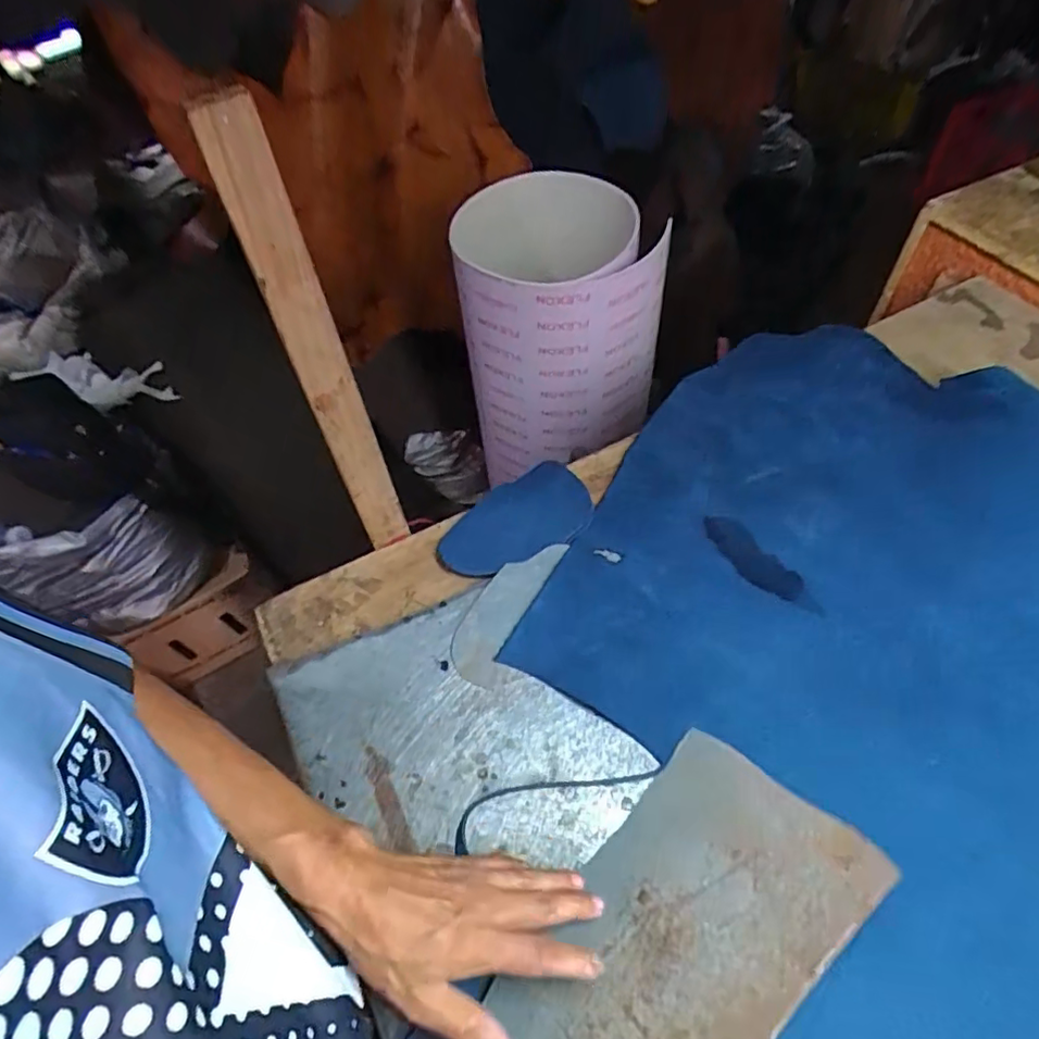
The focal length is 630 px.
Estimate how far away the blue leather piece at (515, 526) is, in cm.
62.2
